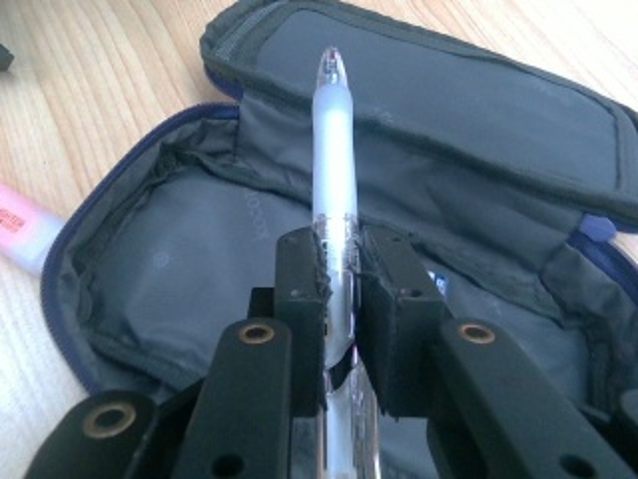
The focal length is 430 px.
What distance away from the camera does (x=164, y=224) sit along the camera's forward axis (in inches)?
7.41

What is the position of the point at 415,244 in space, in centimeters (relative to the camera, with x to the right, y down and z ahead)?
(4.3, 0.2, 19.5)

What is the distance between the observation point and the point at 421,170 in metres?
0.189

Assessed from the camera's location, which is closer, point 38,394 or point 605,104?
point 38,394

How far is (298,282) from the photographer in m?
0.081

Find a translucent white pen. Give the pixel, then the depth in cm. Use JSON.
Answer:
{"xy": [333, 140], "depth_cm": 10.4}

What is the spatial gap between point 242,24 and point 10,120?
0.129 meters

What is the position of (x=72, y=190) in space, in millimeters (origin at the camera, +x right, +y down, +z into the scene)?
(-118, -24, 203)

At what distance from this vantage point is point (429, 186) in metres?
0.191

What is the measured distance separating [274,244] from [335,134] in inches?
3.69

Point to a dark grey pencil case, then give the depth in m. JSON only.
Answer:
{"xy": [208, 262], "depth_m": 0.184}

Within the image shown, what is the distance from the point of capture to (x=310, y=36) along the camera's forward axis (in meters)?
0.221

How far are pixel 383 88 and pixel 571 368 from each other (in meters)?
0.143

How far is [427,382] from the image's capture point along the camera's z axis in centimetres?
7.4

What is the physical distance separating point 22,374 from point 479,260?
199mm

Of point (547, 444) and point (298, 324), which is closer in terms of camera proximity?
point (547, 444)

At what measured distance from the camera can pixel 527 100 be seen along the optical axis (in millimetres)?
207

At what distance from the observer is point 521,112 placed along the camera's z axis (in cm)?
20.0

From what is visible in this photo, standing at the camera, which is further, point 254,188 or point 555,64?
point 555,64
